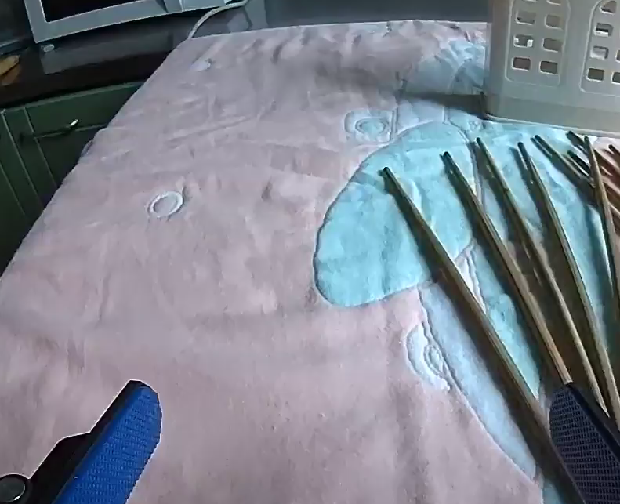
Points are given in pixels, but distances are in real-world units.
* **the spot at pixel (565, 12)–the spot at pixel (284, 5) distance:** 0.592 meters
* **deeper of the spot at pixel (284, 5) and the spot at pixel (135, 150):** the spot at pixel (284, 5)
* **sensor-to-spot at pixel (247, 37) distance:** 0.588 meters
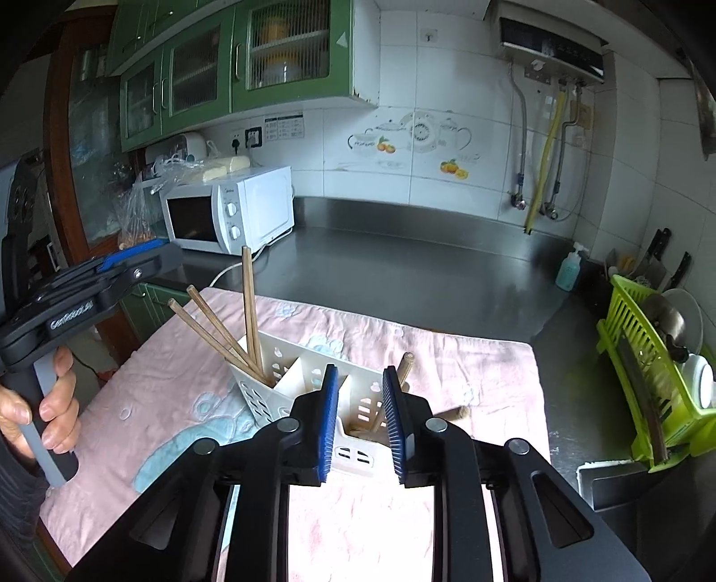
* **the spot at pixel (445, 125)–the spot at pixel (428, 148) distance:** 0.110 meters
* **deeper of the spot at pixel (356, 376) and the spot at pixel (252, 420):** the spot at pixel (252, 420)
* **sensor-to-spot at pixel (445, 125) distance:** 0.742 meters
